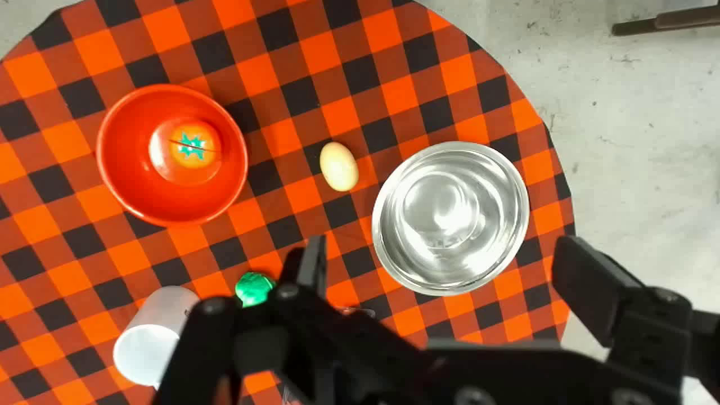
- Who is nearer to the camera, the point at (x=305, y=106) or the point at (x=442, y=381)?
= point at (x=442, y=381)
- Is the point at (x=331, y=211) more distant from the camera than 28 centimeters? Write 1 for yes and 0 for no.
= 1
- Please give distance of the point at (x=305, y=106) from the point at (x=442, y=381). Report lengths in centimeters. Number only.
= 47.4
